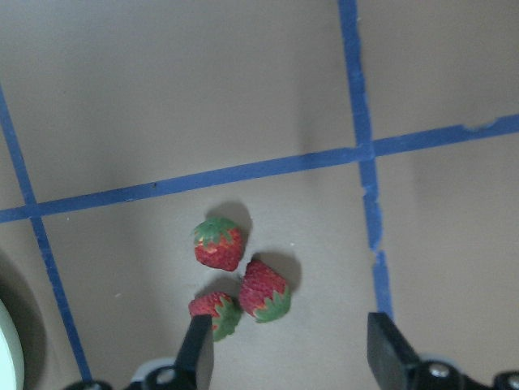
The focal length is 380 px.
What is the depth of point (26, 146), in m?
0.265
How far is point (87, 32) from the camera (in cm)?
23.8
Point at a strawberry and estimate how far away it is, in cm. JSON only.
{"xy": [263, 298], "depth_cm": 22.6}
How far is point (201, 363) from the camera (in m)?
0.125
